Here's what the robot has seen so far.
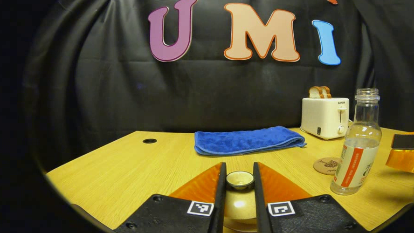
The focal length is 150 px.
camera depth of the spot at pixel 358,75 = 42.9 centimetres
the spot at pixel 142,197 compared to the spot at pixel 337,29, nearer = the spot at pixel 142,197
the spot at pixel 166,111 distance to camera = 66.3 centimetres
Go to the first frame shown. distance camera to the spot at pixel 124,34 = 55.4 centimetres
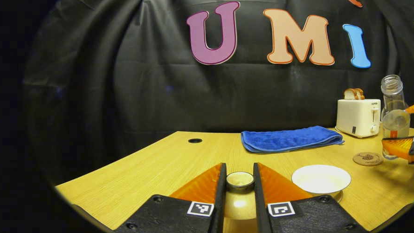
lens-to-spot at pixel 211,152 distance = 45.0 centimetres
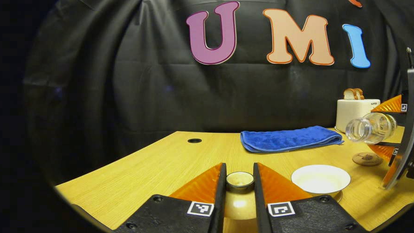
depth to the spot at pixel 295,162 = 31.4 centimetres
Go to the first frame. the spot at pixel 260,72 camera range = 56.9 centimetres
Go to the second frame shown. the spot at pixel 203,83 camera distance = 66.5 centimetres
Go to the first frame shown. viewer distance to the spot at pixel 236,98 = 60.9 centimetres
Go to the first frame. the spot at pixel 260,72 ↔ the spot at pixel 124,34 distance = 69.4 centimetres
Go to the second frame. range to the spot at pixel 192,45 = 62.8 centimetres
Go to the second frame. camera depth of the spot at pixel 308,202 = 6.2 centimetres
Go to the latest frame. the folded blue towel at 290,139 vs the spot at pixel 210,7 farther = the spot at pixel 210,7
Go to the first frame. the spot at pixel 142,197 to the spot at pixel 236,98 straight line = 53.1 centimetres
